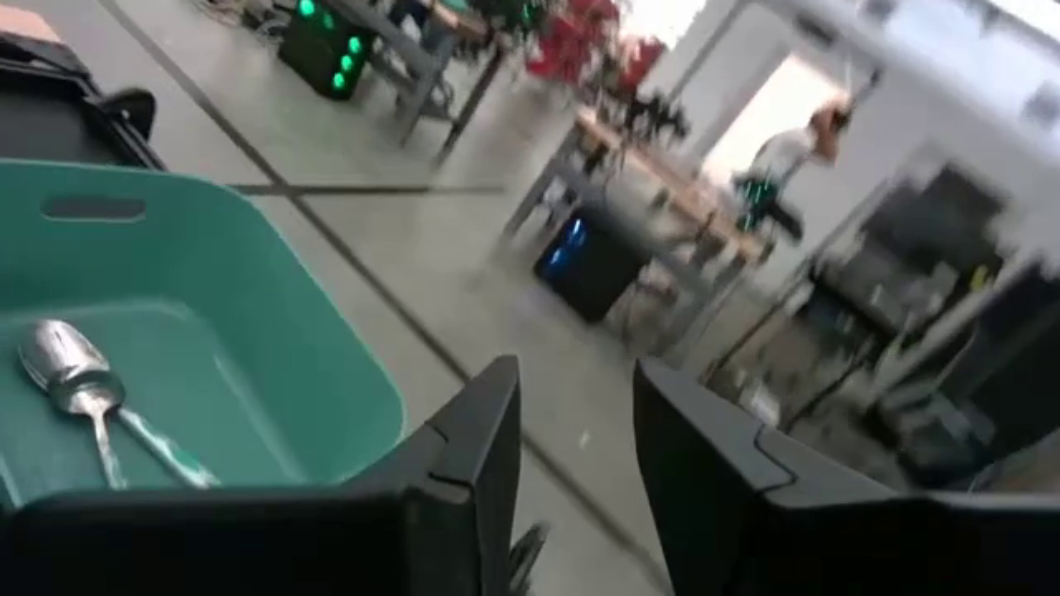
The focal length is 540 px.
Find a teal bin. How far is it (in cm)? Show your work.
Location: (144, 257)
Edges: (202, 182), (202, 462)
Apparent span = 462 - 182 = 280 px
Real span ≈ 21.1 cm
Depth = focal length * real span / apparent span = 540 * 21.1 / 280 = 40.7 cm
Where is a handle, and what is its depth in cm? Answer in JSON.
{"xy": [178, 461], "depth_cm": 35.6}
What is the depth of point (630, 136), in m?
2.917
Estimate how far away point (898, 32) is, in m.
3.014
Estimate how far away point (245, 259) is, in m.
0.428
